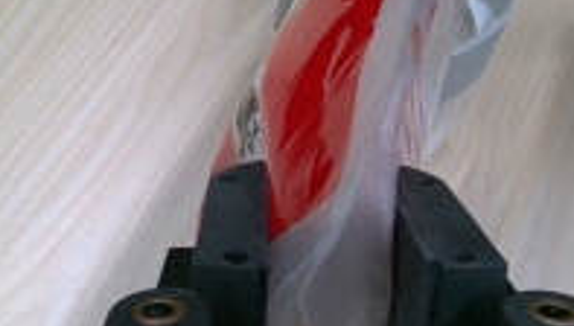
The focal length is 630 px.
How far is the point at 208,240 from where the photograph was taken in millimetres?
89

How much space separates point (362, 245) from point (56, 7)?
13.74 inches

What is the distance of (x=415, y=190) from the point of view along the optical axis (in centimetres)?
10.6

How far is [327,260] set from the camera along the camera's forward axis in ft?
0.316

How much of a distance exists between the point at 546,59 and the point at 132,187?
10.64 inches

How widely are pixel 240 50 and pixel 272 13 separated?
0.127ft

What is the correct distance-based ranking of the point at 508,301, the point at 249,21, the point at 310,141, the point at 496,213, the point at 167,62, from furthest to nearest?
the point at 249,21, the point at 167,62, the point at 496,213, the point at 310,141, the point at 508,301

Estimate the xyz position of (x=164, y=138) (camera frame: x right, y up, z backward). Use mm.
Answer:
(-67, 13, -347)

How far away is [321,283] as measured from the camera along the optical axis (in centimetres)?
9.6

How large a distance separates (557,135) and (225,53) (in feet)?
0.663

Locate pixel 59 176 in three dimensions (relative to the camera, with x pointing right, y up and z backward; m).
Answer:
(-0.117, -0.007, -0.327)

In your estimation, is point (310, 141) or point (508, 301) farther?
point (310, 141)

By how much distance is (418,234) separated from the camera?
0.090 m

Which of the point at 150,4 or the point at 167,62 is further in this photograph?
the point at 150,4

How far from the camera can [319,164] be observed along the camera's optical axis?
106 millimetres

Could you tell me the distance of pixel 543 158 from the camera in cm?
36.5

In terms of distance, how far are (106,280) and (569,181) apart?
25.7 cm

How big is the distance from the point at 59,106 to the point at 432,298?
12.18 inches

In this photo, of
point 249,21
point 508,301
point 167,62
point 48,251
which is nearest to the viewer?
point 508,301

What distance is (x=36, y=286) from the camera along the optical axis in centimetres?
29.2

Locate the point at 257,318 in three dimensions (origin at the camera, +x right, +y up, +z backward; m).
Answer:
(-0.004, -0.021, -0.084)

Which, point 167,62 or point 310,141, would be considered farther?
point 167,62

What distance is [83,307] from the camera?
289mm
